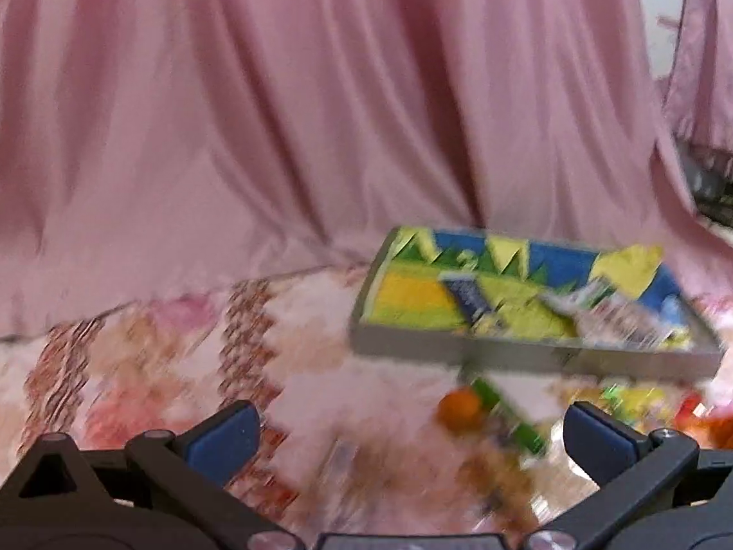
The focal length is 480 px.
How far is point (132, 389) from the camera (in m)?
0.317
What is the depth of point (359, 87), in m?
0.553
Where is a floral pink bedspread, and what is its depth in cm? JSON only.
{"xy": [125, 372], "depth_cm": 32.9}
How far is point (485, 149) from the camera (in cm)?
57.9
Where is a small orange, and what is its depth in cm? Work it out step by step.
Location: (460, 413)
Edges: (439, 423), (481, 402)
Size in pixels = √((481 − 439)² + (423 − 402)²) = 47 px
Actual size ≈ 3.4 cm
Depth = focal length × actual size / size in pixels = 480 × 3.4 / 47 = 34.7 cm
